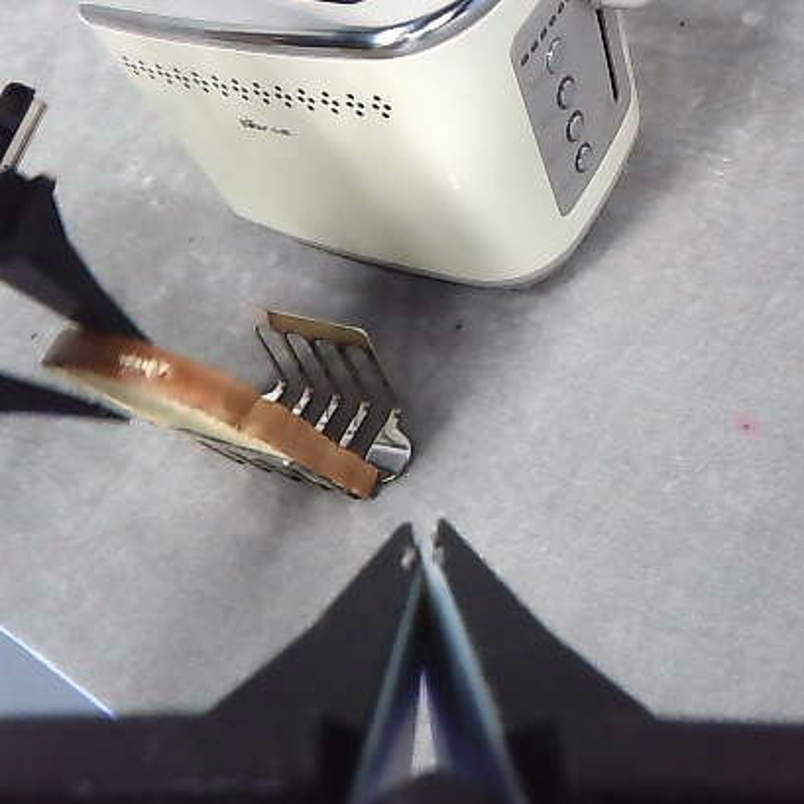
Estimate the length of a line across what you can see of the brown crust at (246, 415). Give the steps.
Actual span ≈ 15.7 cm
Endpoints: (58, 338), (375, 468)
Apparent span = √((375 − 58)² + (468 − 338)²) = 343 px
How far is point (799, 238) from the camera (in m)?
0.439
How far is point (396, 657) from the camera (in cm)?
9.1
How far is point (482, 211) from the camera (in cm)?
40.9
